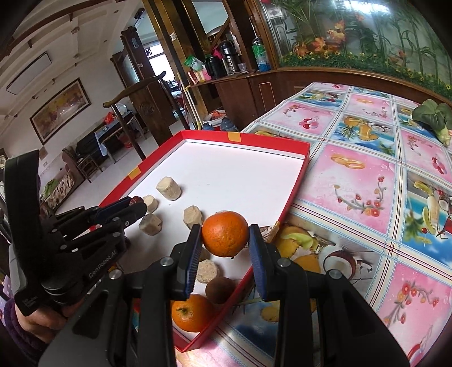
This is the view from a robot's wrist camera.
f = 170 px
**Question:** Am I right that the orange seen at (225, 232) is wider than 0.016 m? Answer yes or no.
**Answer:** yes

